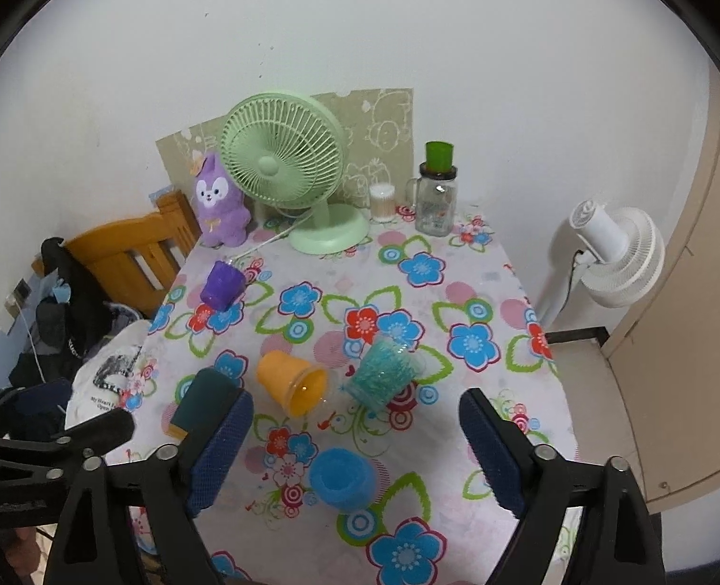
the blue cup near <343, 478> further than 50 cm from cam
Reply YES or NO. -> NO
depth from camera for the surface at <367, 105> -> roughly 51.5 cm
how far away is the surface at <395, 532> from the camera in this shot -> roughly 23.4 cm
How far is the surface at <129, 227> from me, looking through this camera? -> roughly 62.5 cm
